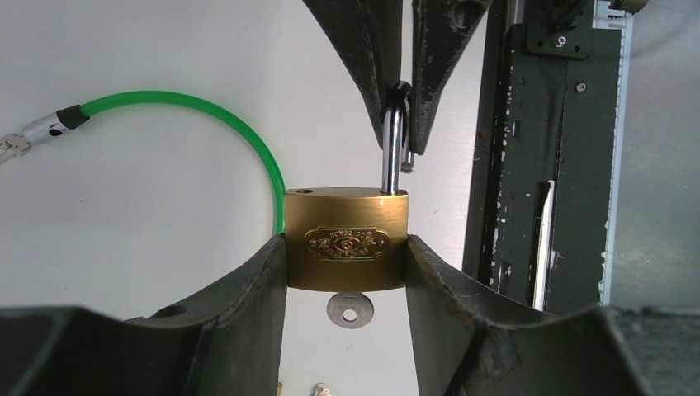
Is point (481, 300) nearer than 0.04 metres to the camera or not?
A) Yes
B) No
B)
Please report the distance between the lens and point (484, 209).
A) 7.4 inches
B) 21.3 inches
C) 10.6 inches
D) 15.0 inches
D)
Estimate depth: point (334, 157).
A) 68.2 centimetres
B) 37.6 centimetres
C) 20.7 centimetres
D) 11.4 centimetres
B)
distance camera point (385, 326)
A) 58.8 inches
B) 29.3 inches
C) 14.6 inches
C)
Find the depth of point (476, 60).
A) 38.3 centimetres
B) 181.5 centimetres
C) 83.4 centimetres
A)
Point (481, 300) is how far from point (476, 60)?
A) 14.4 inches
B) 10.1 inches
A)
